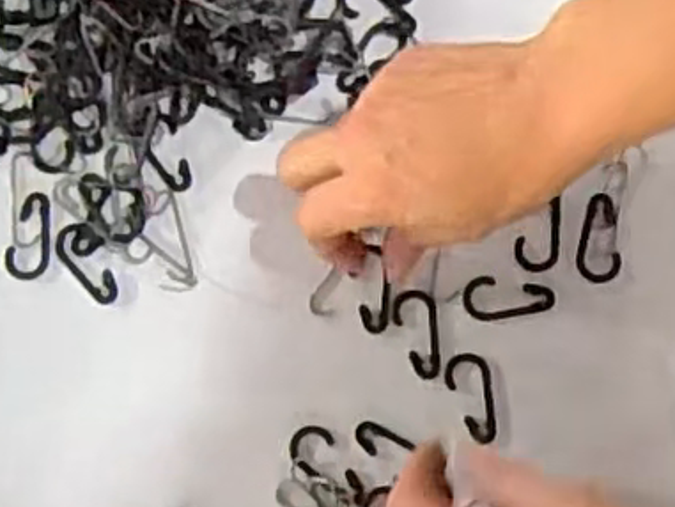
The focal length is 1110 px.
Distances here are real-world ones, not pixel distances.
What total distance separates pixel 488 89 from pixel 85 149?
183 mm

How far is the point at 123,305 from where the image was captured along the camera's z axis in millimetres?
457

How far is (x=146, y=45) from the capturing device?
469 millimetres

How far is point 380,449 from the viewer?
43.9 cm

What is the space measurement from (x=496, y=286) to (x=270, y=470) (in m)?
0.119

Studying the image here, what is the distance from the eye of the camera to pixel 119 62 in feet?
1.558

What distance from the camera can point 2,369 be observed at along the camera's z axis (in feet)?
1.491

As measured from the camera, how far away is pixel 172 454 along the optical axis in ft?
1.453

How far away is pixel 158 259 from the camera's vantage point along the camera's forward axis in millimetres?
459

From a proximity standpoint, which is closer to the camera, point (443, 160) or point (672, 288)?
point (443, 160)

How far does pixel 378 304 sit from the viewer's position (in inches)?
17.86

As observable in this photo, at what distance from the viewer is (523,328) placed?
45.0cm

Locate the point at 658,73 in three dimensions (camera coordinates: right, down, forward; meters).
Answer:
(0.096, -0.054, 0.333)

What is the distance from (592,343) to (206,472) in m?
0.164

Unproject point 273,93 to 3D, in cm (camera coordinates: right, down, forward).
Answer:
(-2.7, -6.7, 47.2)

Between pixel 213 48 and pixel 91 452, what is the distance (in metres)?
0.174

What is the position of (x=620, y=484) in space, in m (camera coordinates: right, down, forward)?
(0.112, 0.091, 0.432)

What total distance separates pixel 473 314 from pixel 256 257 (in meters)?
0.093

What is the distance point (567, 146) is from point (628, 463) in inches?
5.80

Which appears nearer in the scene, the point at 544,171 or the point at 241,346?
the point at 544,171

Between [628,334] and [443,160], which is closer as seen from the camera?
[443,160]
